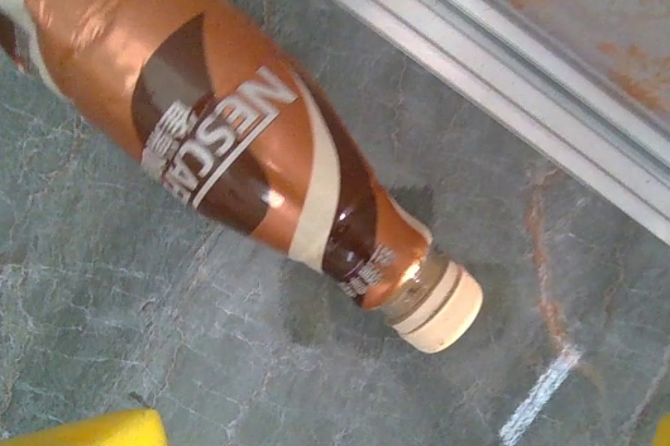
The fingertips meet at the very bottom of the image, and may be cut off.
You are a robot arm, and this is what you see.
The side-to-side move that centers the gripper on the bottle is 7.0 cm to the left.
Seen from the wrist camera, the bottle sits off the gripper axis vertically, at 6.8 cm up.
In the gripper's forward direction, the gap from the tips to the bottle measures 6.3 cm.
